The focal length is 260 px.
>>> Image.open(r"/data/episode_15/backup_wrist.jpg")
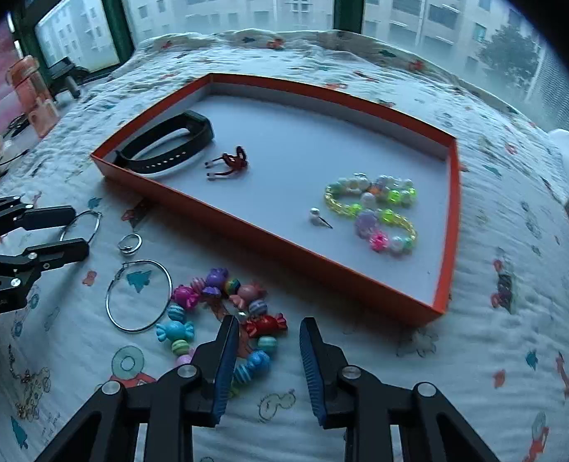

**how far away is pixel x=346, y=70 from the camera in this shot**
13.5 in

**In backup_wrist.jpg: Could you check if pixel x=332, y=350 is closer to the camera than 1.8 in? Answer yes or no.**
No

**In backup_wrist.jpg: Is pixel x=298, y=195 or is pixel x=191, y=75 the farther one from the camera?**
Pixel x=191, y=75

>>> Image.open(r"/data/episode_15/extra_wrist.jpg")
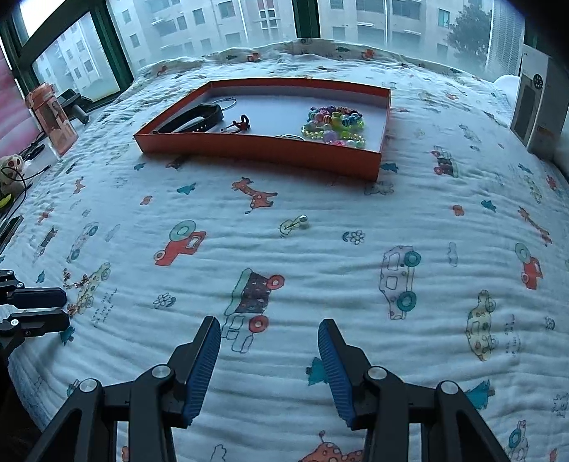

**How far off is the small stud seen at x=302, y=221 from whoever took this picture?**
7.4 in

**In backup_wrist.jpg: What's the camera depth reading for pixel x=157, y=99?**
12.2 in

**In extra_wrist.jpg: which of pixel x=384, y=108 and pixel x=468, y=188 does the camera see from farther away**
Pixel x=384, y=108

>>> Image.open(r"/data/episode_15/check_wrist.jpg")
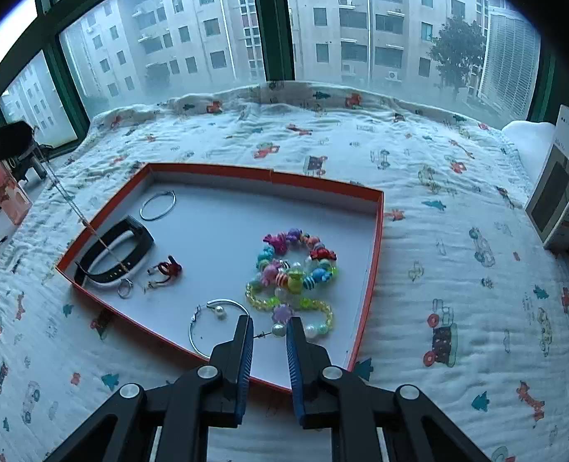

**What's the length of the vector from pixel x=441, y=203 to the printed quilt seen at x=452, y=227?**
1.5 in

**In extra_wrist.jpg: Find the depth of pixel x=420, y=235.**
6.7 in

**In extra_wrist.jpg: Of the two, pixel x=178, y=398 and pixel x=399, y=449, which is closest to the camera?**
Pixel x=399, y=449

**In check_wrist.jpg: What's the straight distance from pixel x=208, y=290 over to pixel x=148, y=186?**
8.1 in

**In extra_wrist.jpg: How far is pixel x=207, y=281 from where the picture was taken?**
6.4 in

